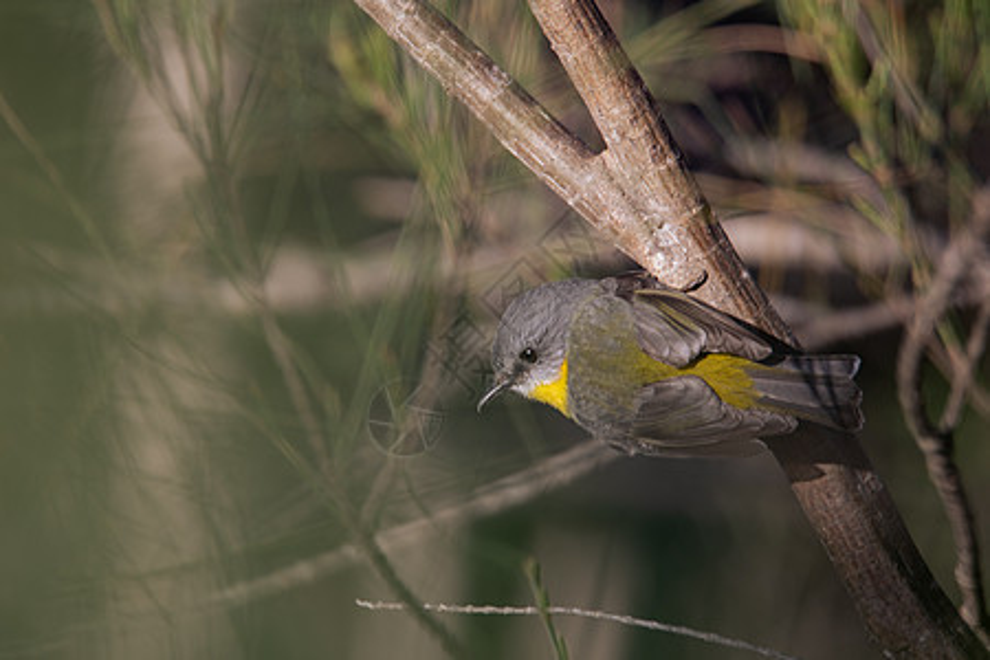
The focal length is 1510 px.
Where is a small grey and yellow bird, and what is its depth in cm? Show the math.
Pixel: (663, 368)
Edges: (496, 337), (856, 408)
Apparent span = sqrt((856 - 496)^2 + (408 - 337)^2) = 367 px
Real span ≈ 12.3 cm
Depth = focal length * real span / apparent span = 1510 * 12.3 / 367 = 50.6 cm
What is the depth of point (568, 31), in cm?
45.4
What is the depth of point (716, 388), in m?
0.50
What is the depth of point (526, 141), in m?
0.46
